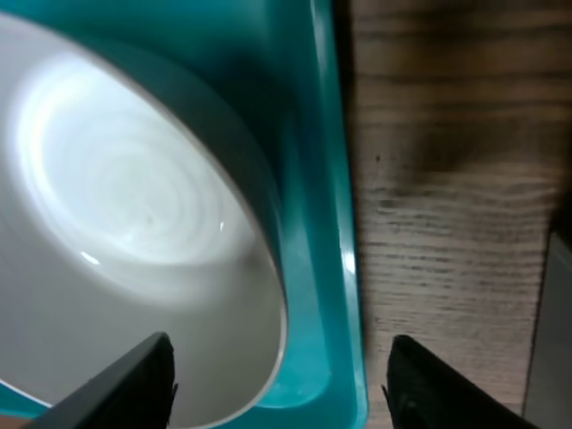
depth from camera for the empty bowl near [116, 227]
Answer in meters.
0.136
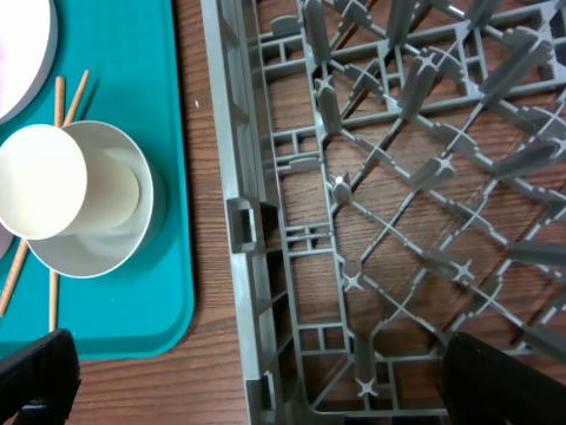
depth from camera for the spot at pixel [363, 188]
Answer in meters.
0.288
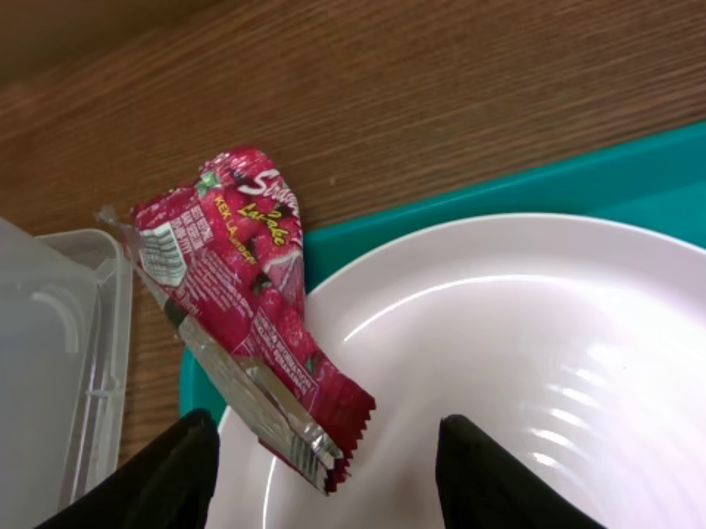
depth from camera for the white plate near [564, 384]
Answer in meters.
0.148
